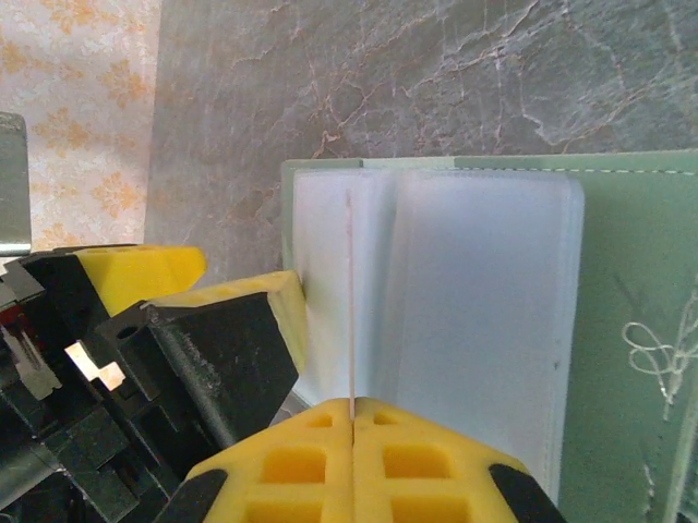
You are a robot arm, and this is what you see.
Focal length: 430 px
Q: Is the surface at (449, 338) more distant from the camera than 90mm? Reply YES or NO.
A: YES
Q: How far back from the lens is the surface at (579, 133) (millimeters)? A rough figure will do. Use a full sentence.
A: Measured from the camera, the surface at (579, 133) is 92mm away.
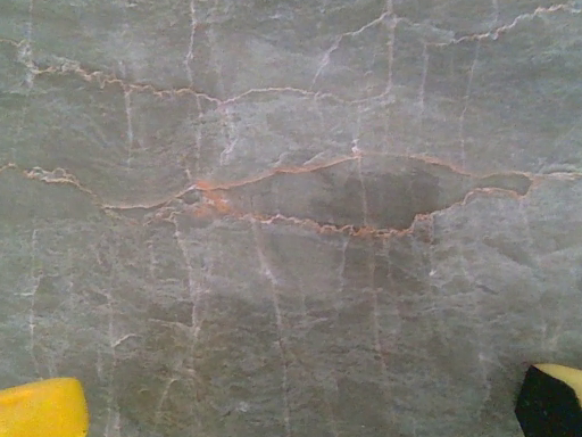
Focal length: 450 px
Q: Is the surface at (174, 206) more distant from the camera than 48mm? Reply YES or NO.
A: YES
Q: How far back from the lens is the surface at (460, 43) (millimeters)? A rough figure will do. Use a full sentence.
A: Measured from the camera, the surface at (460, 43) is 96mm away.
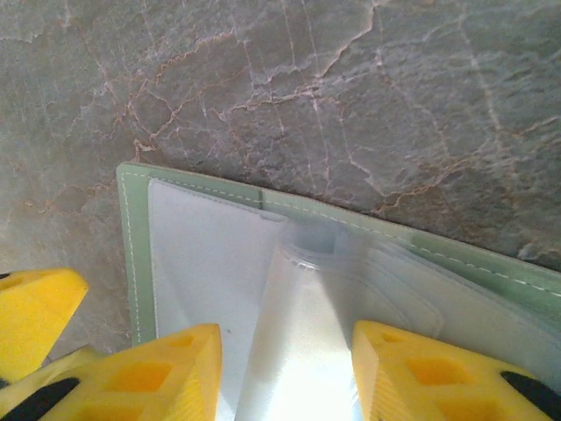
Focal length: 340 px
Q: Is the surface at (186, 393) more distant from the camera than 30mm? Reply YES or NO.
A: YES
Q: How far back from the lens is the surface at (294, 224) (millimeters)? A rough figure will do. Use a full sentence.
A: Measured from the camera, the surface at (294, 224) is 96mm away.
